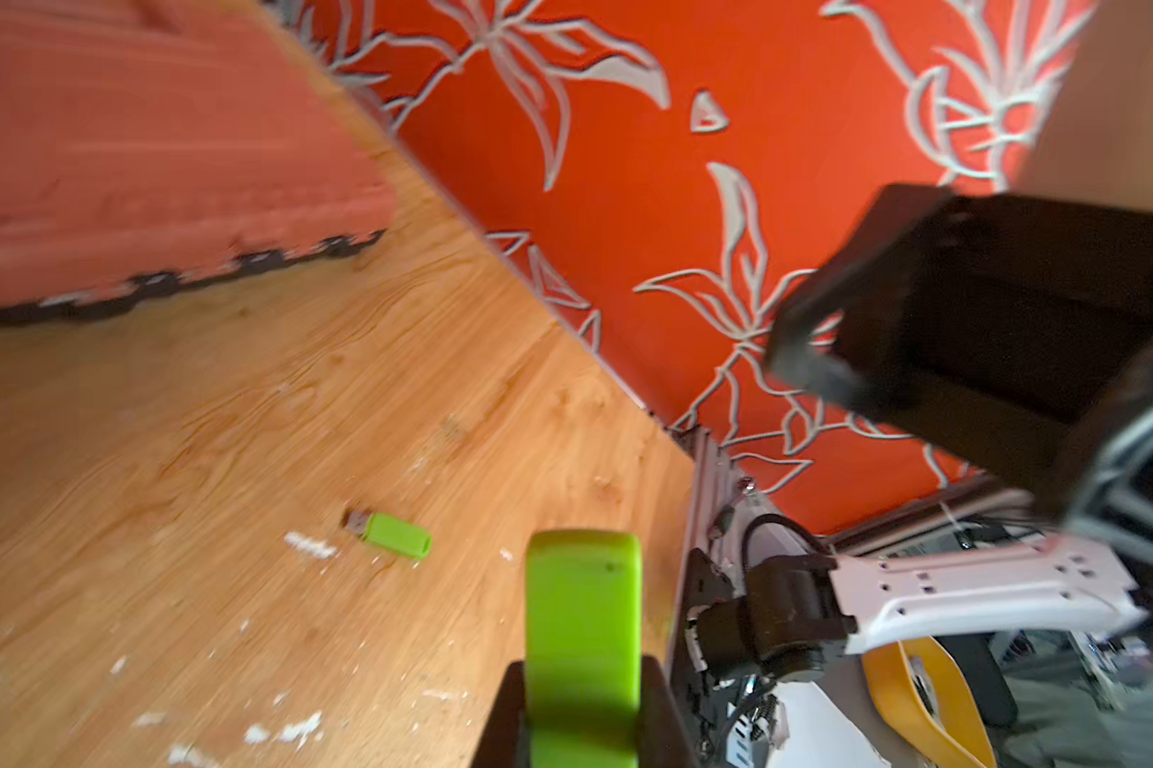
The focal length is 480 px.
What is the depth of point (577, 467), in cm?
49.1
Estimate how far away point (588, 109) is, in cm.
54.7
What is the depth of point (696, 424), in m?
0.730
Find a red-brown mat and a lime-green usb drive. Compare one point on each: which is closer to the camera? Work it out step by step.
Red-brown mat: at (119, 148), depth ≈ 26.6 cm
Lime-green usb drive: at (583, 621), depth ≈ 7.5 cm
Depths: 7.5 < 26.6
Answer: lime-green usb drive
